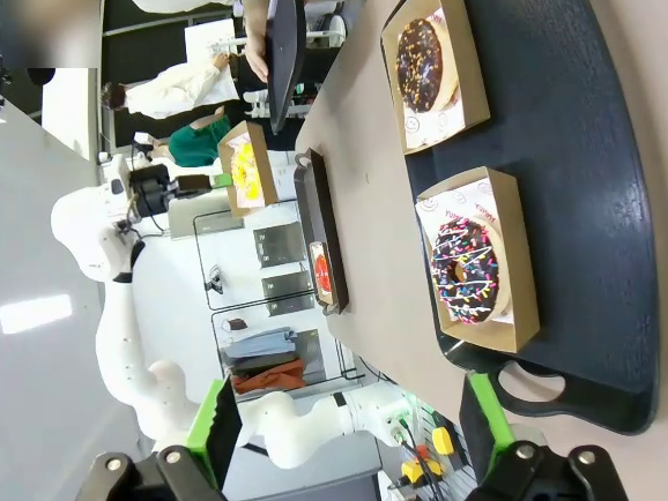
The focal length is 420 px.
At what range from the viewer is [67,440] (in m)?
2.38

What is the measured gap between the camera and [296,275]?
4.68 m

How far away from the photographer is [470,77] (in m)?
0.31

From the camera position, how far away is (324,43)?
2992 millimetres

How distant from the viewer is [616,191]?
21.4cm

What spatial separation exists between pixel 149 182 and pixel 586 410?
27.34 inches

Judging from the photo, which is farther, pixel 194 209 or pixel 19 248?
pixel 194 209

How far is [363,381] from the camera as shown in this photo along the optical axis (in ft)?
14.92

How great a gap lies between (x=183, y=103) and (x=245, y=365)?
113.15 inches

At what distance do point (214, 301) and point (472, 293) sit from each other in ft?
14.38

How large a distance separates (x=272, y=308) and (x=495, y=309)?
438.2cm

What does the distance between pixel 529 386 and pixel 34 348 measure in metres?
3.03

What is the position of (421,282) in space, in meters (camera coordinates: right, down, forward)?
(0.113, 0.041, 0.534)

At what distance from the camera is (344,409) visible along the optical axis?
3.364 ft

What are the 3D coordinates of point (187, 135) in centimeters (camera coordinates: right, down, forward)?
(-104.5, -82.7, 280.9)

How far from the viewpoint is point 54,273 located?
2.88m

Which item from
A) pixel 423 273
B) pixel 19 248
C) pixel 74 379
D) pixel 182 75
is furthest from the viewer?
pixel 74 379

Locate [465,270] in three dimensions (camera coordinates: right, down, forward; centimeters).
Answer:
(11.0, 1.6, 33.9)

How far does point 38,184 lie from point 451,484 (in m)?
3.46

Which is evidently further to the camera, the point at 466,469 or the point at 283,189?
the point at 283,189

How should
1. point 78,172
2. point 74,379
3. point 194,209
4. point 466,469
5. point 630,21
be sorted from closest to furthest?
point 630,21, point 466,469, point 74,379, point 78,172, point 194,209

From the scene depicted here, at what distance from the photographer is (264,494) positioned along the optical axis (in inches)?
163.74
